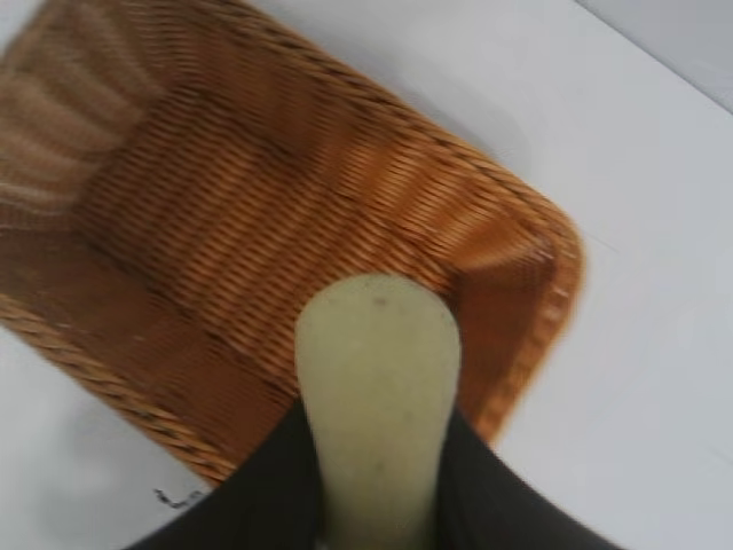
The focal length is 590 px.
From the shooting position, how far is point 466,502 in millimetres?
74

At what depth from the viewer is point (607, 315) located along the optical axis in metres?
0.340

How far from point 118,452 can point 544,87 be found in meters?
0.318

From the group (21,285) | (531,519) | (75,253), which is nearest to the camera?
(531,519)

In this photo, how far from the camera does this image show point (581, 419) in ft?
1.096

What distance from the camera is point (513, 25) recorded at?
0.352m

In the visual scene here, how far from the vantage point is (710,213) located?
0.347m

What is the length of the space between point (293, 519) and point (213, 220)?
0.898 feet

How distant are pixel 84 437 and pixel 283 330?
12.3 centimetres

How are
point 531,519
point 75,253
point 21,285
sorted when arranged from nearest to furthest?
point 531,519
point 21,285
point 75,253

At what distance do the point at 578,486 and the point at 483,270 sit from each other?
133mm

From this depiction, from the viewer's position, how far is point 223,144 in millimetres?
330

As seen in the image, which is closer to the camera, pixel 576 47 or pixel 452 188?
pixel 452 188

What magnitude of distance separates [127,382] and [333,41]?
0.224 meters

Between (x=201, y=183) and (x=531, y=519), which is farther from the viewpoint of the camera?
(x=201, y=183)

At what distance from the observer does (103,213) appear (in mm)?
324

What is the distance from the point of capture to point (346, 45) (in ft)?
1.142

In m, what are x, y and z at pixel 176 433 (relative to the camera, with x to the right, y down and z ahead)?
(-0.075, 0.066, 0.229)

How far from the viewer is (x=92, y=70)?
0.288 m

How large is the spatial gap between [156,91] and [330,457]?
289 mm

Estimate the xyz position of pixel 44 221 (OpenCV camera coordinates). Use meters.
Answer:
(-0.169, -0.021, 0.307)

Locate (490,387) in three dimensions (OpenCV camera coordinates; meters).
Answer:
(0.054, 0.056, 0.263)

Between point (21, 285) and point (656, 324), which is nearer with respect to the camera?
point (21, 285)
